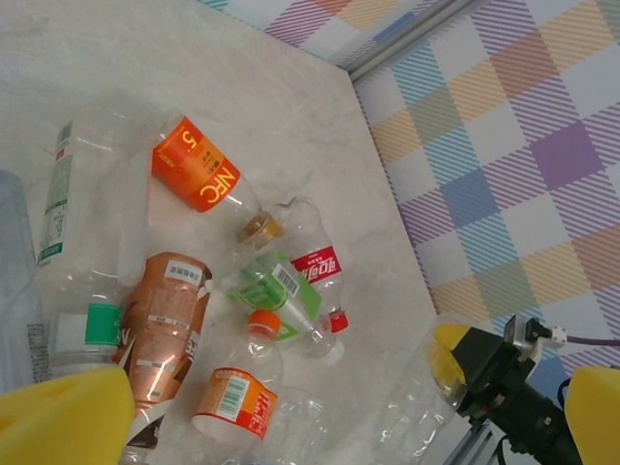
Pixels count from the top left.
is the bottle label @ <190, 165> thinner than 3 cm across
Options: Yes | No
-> No
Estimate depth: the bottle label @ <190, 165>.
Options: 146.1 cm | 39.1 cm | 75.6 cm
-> 39.1 cm
